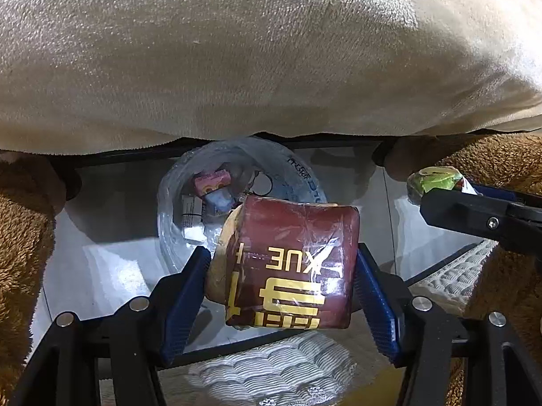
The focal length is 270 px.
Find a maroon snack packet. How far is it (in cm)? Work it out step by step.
Pixel: (292, 254)
Edge pixels: (227, 259), (353, 271)
Span in pixels = √((353 - 227)² + (271 - 259)²) = 127 px
Physical span ≈ 5.0 cm
Depth = focal length · physical span / span in pixels = 270 · 5.0 / 127 = 10.6 cm
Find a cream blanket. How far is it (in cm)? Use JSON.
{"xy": [89, 18], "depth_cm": 6.4}
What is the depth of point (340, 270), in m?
0.10
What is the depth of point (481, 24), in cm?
11.7
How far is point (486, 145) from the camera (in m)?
0.28
